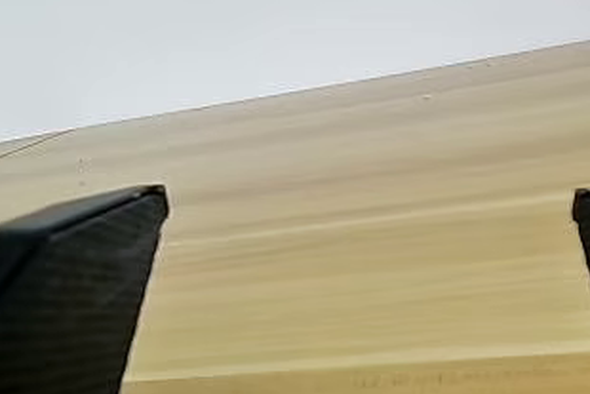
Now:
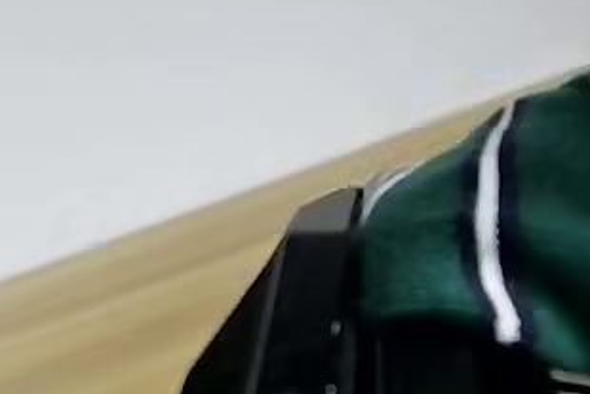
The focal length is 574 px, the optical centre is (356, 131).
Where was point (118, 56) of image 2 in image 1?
out of view
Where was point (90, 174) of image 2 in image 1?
out of view
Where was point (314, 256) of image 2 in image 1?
on the gripper
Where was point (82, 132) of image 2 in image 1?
out of view
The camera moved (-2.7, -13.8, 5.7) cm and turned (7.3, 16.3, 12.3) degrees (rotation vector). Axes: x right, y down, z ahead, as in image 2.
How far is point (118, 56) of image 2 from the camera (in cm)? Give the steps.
In image 1: out of view, so can't triangulate
Depth ≈ 46.3 cm
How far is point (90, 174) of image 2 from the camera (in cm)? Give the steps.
In image 1: out of view, so can't triangulate
Depth ≈ 48.1 cm
